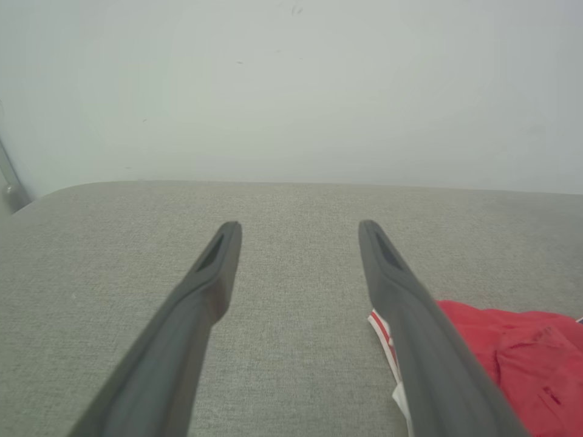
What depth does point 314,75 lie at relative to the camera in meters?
0.575

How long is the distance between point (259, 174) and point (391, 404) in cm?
56.4

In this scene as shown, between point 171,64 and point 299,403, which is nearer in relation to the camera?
point 299,403

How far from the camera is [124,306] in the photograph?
0.870 feet

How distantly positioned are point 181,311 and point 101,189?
0.496 m

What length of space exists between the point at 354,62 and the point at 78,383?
60.9 cm

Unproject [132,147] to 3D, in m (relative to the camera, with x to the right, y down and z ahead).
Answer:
(-0.358, -0.161, 0.682)

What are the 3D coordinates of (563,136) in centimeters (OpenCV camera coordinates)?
(62.1, -18.6, 61.2)

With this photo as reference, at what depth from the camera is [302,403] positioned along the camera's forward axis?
0.201 m

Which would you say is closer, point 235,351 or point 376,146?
point 235,351

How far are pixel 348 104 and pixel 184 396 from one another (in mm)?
620

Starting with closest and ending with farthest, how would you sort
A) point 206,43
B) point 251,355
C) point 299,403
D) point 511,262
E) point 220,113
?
point 299,403
point 251,355
point 511,262
point 206,43
point 220,113

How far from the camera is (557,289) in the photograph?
0.275m

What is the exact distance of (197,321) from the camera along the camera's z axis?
0.071 metres

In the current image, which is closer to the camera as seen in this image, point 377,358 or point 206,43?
point 377,358

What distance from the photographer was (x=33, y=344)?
23.5 centimetres

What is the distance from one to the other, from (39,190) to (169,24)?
0.542 m

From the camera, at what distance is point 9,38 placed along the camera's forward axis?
56.9 centimetres

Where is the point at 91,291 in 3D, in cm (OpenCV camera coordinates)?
(-18.3, 6.6, 28.0)

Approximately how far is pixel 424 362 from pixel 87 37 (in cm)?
75.4

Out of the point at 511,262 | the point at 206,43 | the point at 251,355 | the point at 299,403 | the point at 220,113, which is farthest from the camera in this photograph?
the point at 220,113

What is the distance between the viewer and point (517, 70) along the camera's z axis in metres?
0.549

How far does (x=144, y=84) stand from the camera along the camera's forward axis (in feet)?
1.982
